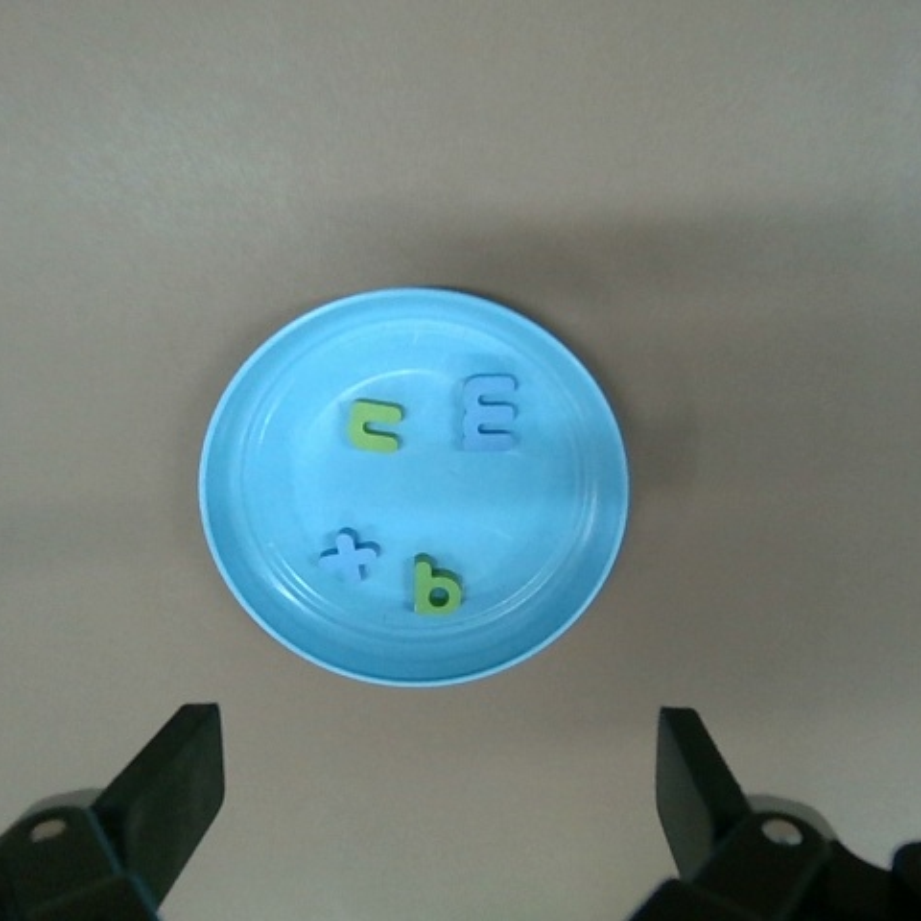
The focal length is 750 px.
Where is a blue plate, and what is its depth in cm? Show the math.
Position in the image: (413, 478)
Endpoints: (200, 487), (628, 487)
Size in the image = 628 - 200 = 428 px
Real size: about 19.8 cm
Depth = focal length * real size / size in the image = 750 * 19.8 / 428 = 34.7 cm
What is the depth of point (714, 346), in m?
0.357
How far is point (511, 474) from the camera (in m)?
0.368
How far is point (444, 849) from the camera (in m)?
0.450
